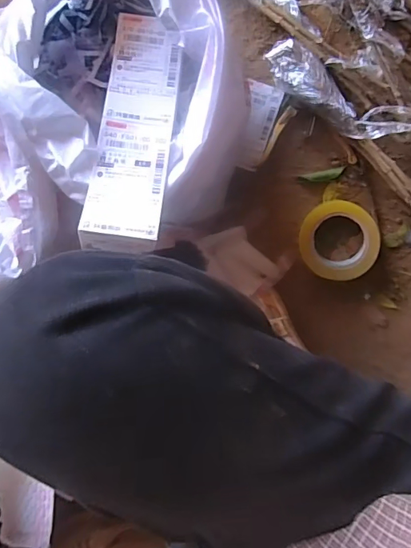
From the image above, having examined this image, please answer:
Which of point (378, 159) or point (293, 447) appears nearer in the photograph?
point (293, 447)

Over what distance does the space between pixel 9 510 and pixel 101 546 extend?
0.26 metres

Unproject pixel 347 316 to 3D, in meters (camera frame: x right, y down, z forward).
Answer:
(0.221, 0.062, 0.720)

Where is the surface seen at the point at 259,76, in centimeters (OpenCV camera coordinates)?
(7.9, -29.2, 64.0)

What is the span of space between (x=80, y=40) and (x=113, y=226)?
0.847ft

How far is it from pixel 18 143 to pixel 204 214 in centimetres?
24.2

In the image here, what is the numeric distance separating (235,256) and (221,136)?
205 mm

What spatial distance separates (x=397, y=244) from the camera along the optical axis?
68.3 cm

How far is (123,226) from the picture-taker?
18.73 inches

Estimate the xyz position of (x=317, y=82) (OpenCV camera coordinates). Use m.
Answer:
(0.152, -0.261, 0.583)

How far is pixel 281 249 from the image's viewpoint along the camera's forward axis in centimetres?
69.6

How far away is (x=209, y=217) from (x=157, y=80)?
8.13 inches

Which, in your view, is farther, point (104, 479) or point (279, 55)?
point (279, 55)

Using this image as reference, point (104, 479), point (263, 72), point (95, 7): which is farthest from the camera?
point (263, 72)

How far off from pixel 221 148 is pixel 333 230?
0.24 meters

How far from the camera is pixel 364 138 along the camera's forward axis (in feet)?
1.96

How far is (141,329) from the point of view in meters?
0.28

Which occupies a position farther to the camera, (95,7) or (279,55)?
(279,55)

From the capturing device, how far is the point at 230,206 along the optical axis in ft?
2.23

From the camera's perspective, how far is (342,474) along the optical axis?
352mm

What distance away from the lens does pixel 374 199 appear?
0.66 m

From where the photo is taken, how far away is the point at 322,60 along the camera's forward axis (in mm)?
593

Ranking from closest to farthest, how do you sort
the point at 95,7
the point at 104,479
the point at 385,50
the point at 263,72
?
the point at 104,479
the point at 95,7
the point at 385,50
the point at 263,72
